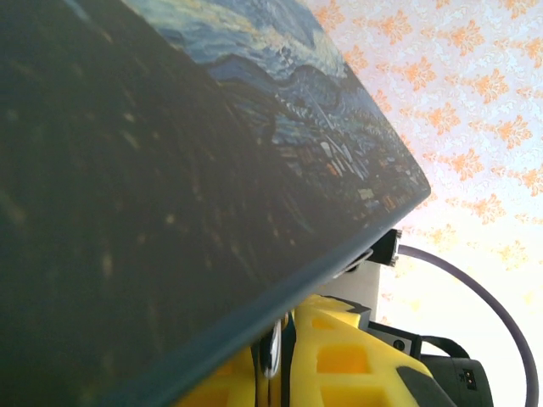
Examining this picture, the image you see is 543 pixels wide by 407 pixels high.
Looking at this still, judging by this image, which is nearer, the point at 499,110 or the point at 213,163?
the point at 213,163

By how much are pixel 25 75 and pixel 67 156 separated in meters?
0.013

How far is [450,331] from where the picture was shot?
0.647 m

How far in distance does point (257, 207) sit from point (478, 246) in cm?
68.5

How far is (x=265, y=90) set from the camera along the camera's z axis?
0.082 m

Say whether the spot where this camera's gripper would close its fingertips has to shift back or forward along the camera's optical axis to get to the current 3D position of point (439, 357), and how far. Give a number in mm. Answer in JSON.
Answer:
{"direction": "forward", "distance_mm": 137}

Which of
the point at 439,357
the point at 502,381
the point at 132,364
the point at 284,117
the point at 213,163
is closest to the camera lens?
the point at 132,364

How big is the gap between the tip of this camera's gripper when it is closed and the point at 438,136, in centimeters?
62.4

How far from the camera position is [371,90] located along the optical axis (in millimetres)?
623

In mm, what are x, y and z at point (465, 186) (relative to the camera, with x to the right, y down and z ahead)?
(365, -34, 610)

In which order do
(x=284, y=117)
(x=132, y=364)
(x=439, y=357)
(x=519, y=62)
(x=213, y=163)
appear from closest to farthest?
(x=132, y=364)
(x=213, y=163)
(x=284, y=117)
(x=439, y=357)
(x=519, y=62)

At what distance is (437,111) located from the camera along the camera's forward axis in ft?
1.984

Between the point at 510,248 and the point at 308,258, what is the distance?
2.293 ft

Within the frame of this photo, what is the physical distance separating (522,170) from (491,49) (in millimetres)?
218

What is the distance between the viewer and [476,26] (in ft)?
1.892

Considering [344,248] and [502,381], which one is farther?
[502,381]

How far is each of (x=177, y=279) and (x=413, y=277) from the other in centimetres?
68.4

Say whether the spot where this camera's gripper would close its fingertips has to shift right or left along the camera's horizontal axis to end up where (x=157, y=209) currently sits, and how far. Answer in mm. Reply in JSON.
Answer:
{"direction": "left", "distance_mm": 18}

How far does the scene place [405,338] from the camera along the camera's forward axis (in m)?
0.186

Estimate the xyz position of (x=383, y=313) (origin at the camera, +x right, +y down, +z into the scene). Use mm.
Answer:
(233, 220, 669)

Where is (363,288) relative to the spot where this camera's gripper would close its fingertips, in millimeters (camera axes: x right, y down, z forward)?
(60, 19, 117)

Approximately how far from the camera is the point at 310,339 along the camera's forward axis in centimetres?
7.3

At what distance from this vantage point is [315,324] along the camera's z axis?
0.266ft

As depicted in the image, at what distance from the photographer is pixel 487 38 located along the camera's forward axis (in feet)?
1.889

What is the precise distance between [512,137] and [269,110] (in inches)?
26.53

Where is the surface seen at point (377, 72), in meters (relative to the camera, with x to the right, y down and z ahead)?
(0.204, -0.245, 0.617)
